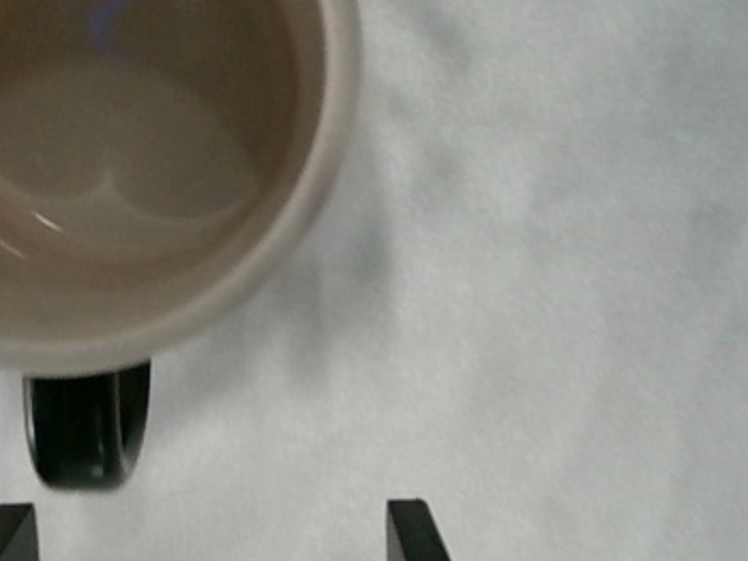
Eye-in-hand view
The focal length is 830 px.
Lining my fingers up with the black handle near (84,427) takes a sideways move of 24 millimeters left.
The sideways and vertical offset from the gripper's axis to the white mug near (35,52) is 44 millimeters left and 97 millimeters up.
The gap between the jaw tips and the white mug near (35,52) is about 116 millimeters.
